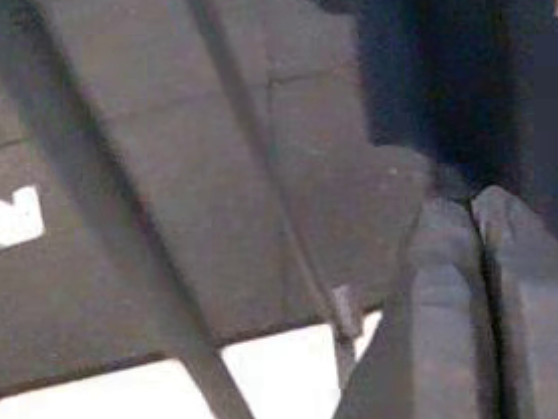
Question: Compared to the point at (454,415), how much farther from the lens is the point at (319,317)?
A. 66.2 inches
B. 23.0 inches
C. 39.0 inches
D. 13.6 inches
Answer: C

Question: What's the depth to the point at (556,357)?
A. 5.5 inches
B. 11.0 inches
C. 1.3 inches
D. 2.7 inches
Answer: D

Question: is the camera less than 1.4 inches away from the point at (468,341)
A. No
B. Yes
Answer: A

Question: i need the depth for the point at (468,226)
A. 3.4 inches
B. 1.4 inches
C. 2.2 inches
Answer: A

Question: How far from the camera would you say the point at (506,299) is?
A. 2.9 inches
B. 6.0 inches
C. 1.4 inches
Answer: A

